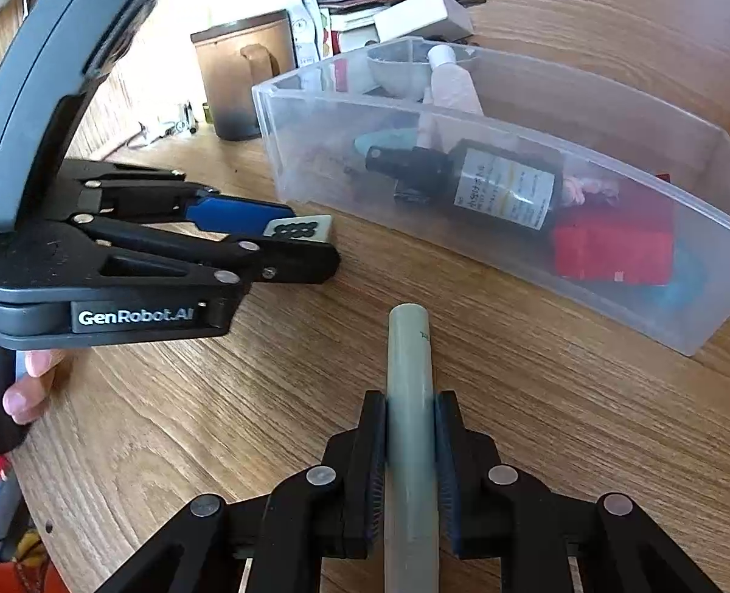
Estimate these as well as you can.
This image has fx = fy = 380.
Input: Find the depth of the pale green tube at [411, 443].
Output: Roughly 4.1 inches.
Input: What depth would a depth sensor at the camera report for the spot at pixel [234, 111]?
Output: Roughly 11.3 inches.
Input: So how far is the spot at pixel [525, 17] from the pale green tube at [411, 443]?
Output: Roughly 14.9 inches.
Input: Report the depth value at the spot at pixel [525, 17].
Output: Roughly 10.4 inches.
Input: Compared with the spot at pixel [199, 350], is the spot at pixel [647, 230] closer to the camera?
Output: Yes.
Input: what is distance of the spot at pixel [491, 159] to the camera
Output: Roughly 5.2 inches.
